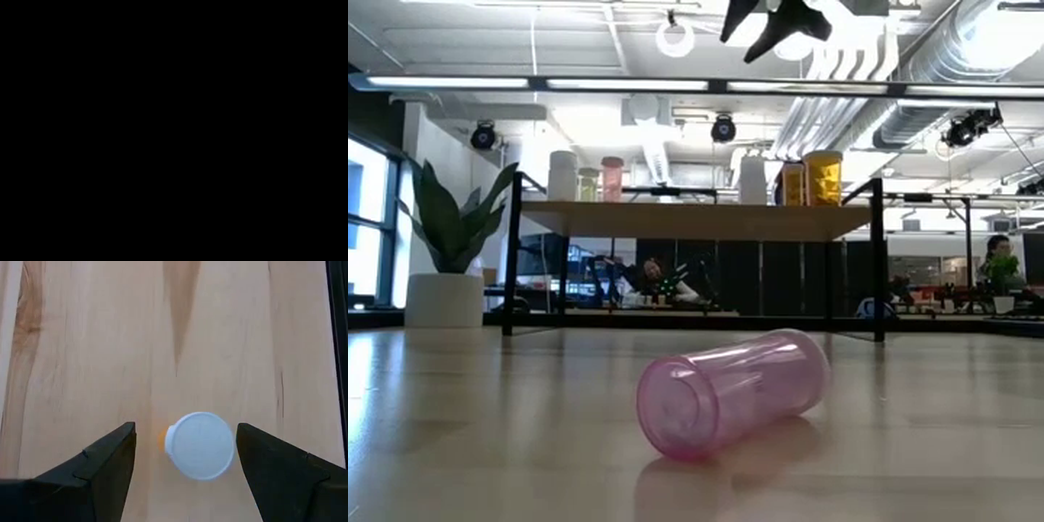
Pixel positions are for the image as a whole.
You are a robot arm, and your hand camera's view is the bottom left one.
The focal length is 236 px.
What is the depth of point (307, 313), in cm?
18.3
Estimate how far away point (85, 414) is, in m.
0.144
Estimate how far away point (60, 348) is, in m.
0.148
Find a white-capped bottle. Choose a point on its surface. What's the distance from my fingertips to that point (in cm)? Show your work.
Where the fingertips would meet: pixel (191, 434), depth ≈ 11.0 cm
White-capped bottle: pixel (200, 445), depth ≈ 9.0 cm
Forward = object depth - fingertip depth = 9.0 - 11.0 = -2.0 cm
Right of the fingertips ≈ 0.2 cm
Down from the fingertips ≈ 0.1 cm
Distance = √(forward² + right² + down²) = √((-2.0)² + 0.2² + 0.1²) = 2.0 cm
